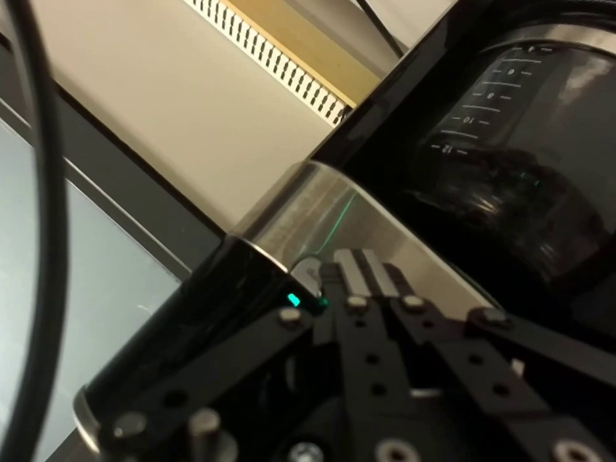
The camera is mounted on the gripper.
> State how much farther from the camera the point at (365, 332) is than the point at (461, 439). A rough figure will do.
~27 mm
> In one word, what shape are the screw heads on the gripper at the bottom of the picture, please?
Round
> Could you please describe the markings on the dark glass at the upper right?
It has a column of white numbers with short white lines beside them.
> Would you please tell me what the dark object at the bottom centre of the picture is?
A robot gripper
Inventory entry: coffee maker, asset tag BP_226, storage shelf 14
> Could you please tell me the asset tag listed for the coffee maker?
BP_226
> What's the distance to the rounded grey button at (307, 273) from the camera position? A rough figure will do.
~174 mm
